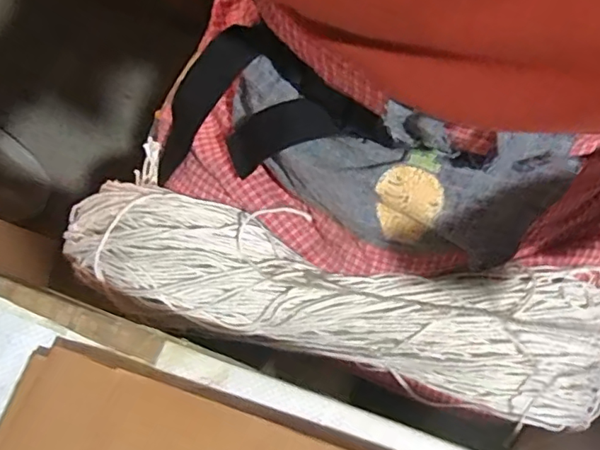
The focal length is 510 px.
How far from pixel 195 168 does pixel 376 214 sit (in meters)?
0.176

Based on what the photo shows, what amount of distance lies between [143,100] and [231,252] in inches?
33.15

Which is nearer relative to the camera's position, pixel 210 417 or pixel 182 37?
pixel 210 417

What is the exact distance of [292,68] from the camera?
340 millimetres

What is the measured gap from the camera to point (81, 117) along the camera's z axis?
110.3cm

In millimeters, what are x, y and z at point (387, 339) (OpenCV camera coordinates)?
(67, 88, 380)

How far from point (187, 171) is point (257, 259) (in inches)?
4.10

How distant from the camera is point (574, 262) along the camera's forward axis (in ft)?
1.247

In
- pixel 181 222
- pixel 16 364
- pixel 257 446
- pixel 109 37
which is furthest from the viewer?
pixel 109 37

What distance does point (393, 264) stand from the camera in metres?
0.367

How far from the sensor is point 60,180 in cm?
109.3

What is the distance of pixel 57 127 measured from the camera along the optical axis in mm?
1083

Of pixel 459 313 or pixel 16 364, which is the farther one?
pixel 459 313

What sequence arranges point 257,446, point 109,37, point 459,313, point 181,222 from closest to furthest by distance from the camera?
1. point 257,446
2. point 459,313
3. point 181,222
4. point 109,37

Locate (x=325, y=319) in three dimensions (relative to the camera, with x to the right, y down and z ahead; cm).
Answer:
(2.0, 7.3, 38.5)

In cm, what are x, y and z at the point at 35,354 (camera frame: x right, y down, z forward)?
(-16.7, 8.3, 32.9)

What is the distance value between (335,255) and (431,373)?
12.0 centimetres

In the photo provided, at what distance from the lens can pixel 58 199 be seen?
1.093m

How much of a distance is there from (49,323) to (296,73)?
22.4cm

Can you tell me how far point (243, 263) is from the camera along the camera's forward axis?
1.297 ft

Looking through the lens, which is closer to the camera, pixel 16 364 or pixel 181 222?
pixel 16 364

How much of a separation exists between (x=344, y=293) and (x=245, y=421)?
5.10 inches

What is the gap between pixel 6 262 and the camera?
0.991 metres
